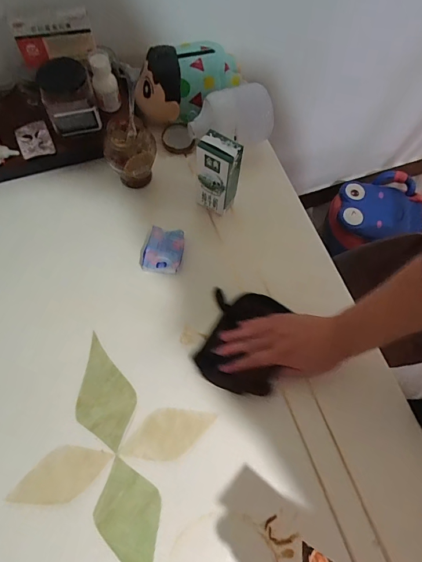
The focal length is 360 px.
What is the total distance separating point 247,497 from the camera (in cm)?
44.9

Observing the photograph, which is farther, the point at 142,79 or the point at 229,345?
the point at 142,79

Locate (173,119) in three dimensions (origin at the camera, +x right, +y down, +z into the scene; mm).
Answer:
(-68, -293, 651)

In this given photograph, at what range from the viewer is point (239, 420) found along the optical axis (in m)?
0.478

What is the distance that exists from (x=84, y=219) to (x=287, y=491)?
51.2 cm

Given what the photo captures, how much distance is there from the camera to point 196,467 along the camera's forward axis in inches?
18.02

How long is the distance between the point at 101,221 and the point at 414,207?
45.17 inches

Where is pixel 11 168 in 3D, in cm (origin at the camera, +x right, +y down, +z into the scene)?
(-33.4, -18.9, 60.1)

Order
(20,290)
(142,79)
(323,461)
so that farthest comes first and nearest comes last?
1. (142,79)
2. (20,290)
3. (323,461)

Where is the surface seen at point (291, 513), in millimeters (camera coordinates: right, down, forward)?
(99, 287, 444)

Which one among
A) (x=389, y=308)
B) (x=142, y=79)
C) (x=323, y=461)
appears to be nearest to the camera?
(x=389, y=308)

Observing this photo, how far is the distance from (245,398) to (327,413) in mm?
113

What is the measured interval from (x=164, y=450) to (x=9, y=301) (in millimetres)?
324

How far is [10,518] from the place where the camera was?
0.431 metres

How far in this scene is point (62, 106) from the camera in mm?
558

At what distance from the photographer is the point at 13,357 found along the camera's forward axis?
0.524 m

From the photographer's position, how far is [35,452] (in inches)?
18.42

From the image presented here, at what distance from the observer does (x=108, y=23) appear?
769 mm

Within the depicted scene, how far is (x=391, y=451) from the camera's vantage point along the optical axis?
48.1 cm

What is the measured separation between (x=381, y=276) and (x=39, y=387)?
2.684 feet

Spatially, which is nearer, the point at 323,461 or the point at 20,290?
the point at 323,461

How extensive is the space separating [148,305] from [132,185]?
0.213 meters
